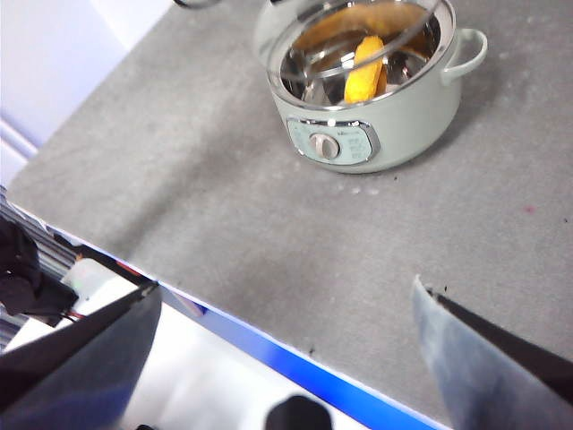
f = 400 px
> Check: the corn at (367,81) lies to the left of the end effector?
No.
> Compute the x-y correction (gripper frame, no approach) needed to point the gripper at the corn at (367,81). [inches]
3.6 inches right / 1.8 inches up.
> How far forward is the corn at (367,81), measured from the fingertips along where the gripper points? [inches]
Roughly 16.2 inches.
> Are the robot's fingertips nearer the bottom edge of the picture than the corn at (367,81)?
Yes.
